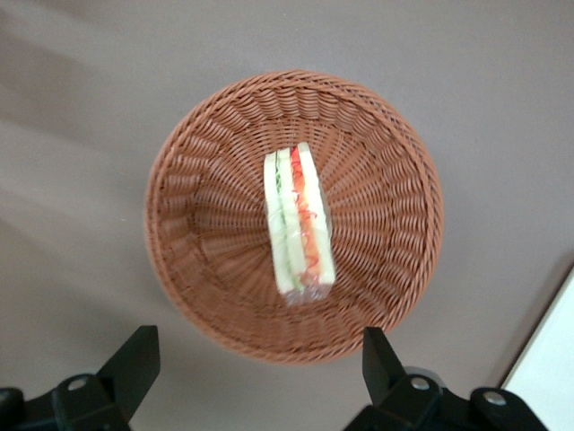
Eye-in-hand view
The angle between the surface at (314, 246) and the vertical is 56 degrees.
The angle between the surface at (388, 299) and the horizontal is 62 degrees.
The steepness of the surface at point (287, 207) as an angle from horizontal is 43 degrees.
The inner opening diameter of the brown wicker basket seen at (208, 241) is 27 centimetres.
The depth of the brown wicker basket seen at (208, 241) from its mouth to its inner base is 4 centimetres.
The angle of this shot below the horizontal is 80 degrees.
